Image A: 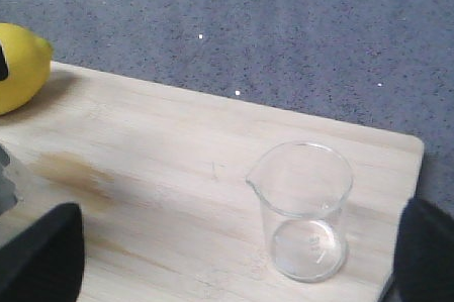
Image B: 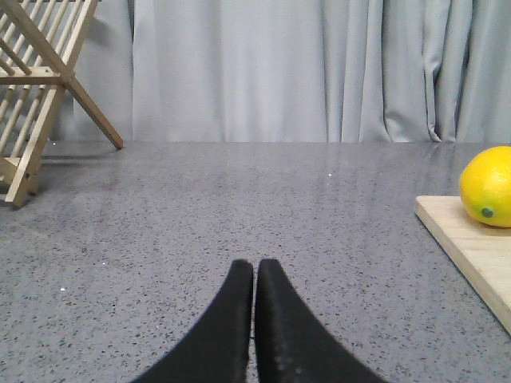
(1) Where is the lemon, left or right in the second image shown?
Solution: Right.
